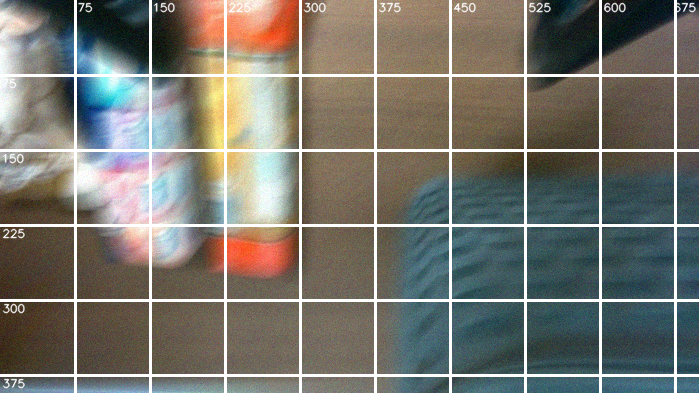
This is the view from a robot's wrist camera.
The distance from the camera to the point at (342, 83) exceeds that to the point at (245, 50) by 0.045 m.
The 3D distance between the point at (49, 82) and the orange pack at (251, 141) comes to 0.193 m.
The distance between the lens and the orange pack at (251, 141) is 0.327 m.
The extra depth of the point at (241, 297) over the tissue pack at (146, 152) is 0.139 m.
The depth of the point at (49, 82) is 0.323 m.
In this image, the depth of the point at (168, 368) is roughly 0.507 m.
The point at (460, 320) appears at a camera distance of 0.157 m.
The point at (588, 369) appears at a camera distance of 0.111 m.
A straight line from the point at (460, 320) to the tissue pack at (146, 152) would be 0.290 m long.
